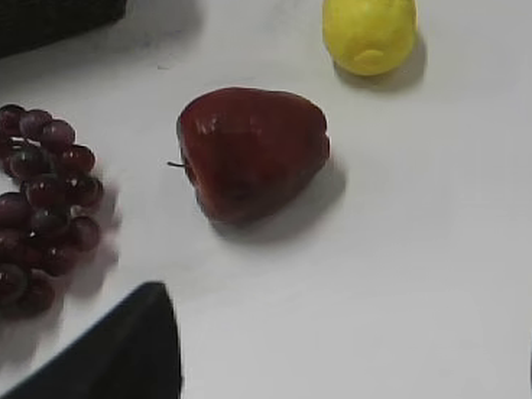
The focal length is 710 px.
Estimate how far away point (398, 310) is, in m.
0.369
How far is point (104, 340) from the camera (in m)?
0.096
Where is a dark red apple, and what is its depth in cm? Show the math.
Location: (252, 152)
Edges: (231, 87), (281, 207)
Size in the image = √((281 − 231)² + (207 − 87)²) = 130 px
True size ≈ 6.9 cm
Depth = focal length × true size / size in the image = 710 × 6.9 / 130 = 37.7 cm
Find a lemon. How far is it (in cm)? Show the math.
Location: (369, 18)
Edges: (323, 18), (417, 18)
Size in the image = 417 − 323 = 94 px
True size ≈ 5.9 cm
Depth = focal length × true size / size in the image = 710 × 5.9 / 94 = 44.6 cm
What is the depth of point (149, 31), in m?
0.491
